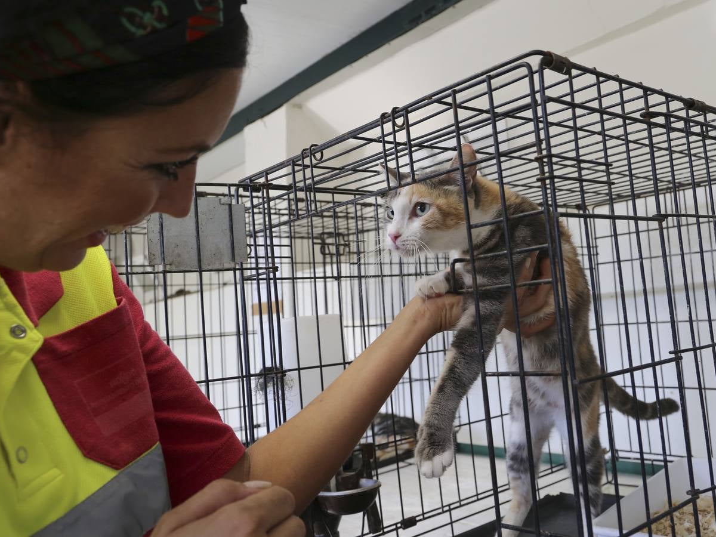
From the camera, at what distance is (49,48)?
0.34m

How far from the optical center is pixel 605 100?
177 cm

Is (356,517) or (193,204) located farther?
(356,517)

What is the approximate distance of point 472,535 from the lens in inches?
53.4

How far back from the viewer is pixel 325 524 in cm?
115

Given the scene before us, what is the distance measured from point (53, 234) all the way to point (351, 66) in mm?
2315

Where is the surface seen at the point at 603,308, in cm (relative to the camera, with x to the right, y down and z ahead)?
(96, 15, 209)

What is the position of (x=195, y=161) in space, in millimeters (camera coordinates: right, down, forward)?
(-146, -96, 489)

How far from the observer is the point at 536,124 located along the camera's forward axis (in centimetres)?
60

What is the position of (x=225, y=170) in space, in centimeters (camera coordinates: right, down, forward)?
(-103, -76, 425)

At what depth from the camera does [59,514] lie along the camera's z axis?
1.77 feet

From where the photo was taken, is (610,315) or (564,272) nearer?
(564,272)

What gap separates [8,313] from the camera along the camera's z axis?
531 mm

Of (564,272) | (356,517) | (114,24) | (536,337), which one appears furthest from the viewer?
(356,517)

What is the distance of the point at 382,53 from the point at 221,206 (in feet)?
4.99

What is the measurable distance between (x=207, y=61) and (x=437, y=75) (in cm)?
201

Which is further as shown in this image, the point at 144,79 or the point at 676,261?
the point at 676,261

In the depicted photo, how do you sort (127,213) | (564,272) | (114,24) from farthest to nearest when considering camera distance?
(564,272) → (127,213) → (114,24)

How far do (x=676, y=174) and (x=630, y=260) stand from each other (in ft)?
1.16

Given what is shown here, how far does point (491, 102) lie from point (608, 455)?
5.68 feet

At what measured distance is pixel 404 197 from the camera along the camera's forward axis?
1.17 m

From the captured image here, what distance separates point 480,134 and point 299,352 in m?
1.35

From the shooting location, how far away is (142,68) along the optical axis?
0.38m
